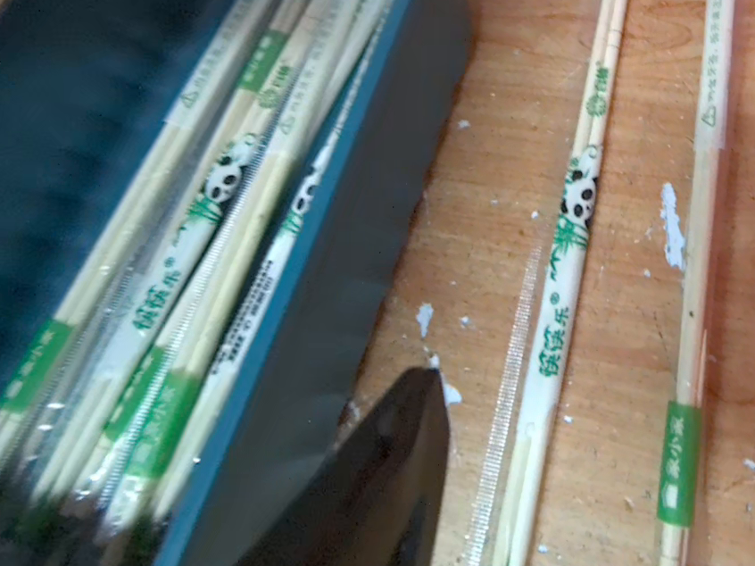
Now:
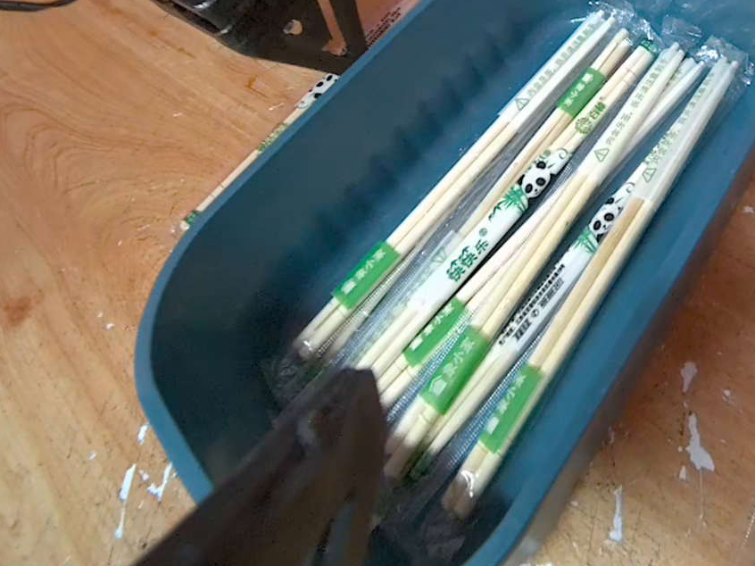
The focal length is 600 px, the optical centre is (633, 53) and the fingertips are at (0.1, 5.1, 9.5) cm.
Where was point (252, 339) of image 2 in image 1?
out of view
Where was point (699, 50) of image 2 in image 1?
out of view
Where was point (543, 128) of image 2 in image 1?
[224, 117]
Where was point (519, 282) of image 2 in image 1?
[221, 300]
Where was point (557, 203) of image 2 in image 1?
[251, 196]
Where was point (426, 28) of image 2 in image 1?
[30, 58]
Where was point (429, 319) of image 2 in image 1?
[127, 381]
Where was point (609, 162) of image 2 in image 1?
[300, 130]
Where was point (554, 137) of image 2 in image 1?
[238, 123]
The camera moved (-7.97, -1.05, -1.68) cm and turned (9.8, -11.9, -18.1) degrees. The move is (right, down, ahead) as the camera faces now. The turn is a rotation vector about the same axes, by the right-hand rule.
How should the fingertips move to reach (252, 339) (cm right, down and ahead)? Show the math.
In image 1: out of view, so can't triangulate
Depth by eye ≈ 24.0 cm
Right of the camera ≈ -15.3 cm
Down from the camera ≈ 10.7 cm
Offset = (right, down, depth) - fingertips = (-15.3, 10.7, 24.0) - (0.1, 5.1, 9.5) = (-15.4, 5.6, 14.5) cm
Between the fingers? no
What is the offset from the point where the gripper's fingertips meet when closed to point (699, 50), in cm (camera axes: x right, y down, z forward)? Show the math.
In image 1: out of view, so can't triangulate
Depth by eye ≈ 30.6 cm
Right of the camera = (x - centre x) · depth / focal length = (699 - 633) · 30.6 / 600 = 3.4 cm
Down from the camera = (y - centre y) · depth / focal length = (50 - 53) · 30.6 / 600 = -0.2 cm
Offset = (right, down, depth) - fingertips = (3.4, -0.2, 30.6) - (0.1, 5.1, 9.5) = (3.3, -5.3, 21.1) cm
Between the fingers? no
